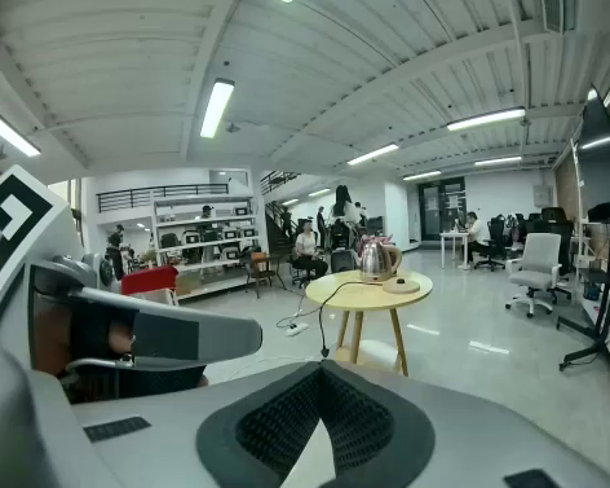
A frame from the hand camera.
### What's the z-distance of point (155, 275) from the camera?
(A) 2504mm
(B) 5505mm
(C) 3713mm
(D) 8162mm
(A) 2504mm

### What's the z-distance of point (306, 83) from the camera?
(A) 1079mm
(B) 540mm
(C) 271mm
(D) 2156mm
(D) 2156mm

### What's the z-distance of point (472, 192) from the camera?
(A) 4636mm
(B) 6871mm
(A) 4636mm

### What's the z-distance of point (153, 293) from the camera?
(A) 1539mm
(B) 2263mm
(B) 2263mm

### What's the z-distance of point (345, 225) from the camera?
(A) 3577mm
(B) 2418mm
(B) 2418mm

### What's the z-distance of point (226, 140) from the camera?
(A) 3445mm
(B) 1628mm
(A) 3445mm

